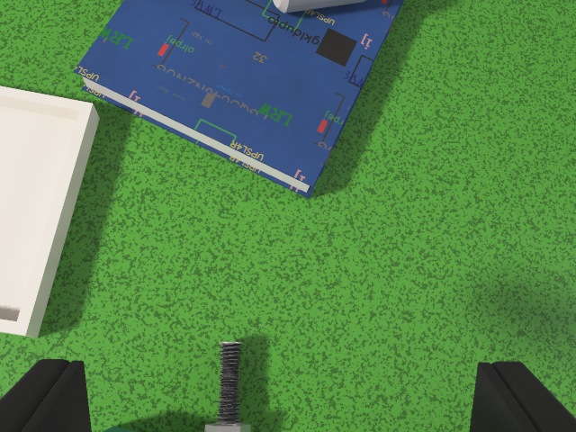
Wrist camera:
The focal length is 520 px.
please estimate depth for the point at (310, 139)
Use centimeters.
24 centimeters.
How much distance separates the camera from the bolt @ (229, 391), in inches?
8 inches.
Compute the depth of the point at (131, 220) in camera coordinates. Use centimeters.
23 centimeters.
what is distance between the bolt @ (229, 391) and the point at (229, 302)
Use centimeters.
4 centimeters.
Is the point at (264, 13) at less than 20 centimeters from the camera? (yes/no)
No.
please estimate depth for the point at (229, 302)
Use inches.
9 inches.
